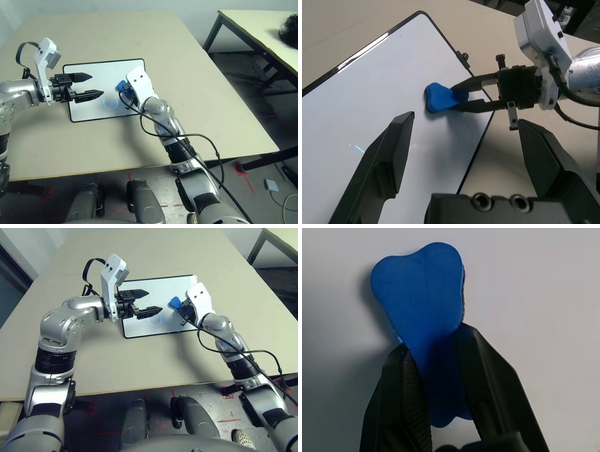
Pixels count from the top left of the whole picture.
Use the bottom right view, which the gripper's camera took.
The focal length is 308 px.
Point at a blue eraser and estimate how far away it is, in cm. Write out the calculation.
Pixel: (421, 292)
Endpoints: (410, 254), (460, 417)
Span in pixels = √((460 − 410)² + (417 − 254)²) = 170 px
Real span ≈ 7.3 cm
Depth = focal length × real span / span in pixels = 308 × 7.3 / 170 = 13.2 cm
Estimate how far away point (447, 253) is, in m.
0.131
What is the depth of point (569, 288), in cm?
15.1
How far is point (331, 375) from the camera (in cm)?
16.2
